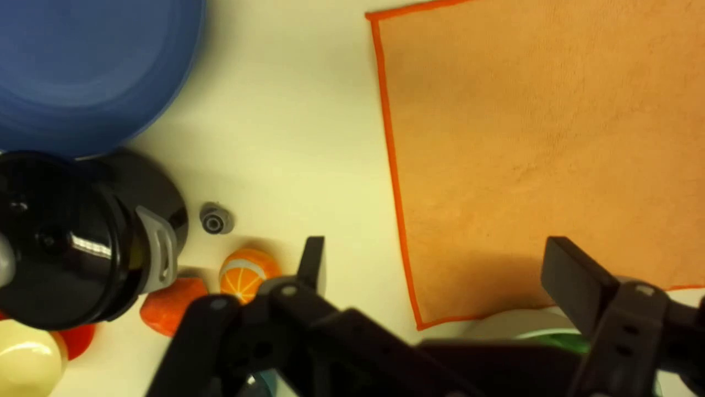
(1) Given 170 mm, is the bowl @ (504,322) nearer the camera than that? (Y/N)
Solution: N
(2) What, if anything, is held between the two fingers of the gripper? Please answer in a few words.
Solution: Nothing is held.
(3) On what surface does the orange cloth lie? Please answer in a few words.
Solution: On the pale tabletop.
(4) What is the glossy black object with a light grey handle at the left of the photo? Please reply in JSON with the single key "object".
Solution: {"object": "lidded pot"}
